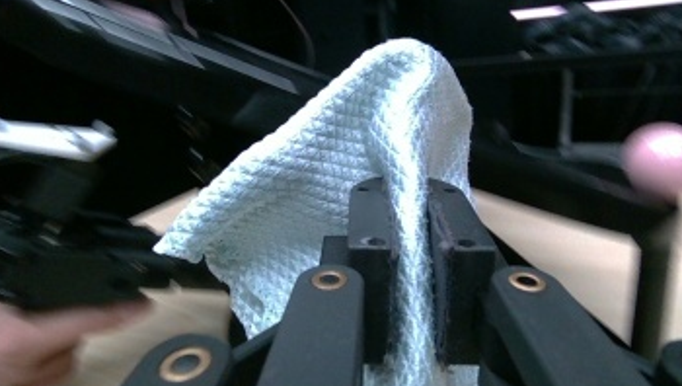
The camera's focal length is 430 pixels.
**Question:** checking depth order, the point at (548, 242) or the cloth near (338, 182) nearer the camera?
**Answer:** cloth near (338, 182)

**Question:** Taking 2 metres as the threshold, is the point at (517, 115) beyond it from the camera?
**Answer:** No.

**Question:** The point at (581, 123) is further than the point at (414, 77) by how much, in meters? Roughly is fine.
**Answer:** 1.50

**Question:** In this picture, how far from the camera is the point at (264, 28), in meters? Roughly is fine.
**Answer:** 1.43

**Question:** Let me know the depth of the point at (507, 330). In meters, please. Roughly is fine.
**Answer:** 0.06

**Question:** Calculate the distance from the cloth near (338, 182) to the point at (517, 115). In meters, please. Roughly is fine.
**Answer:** 1.50

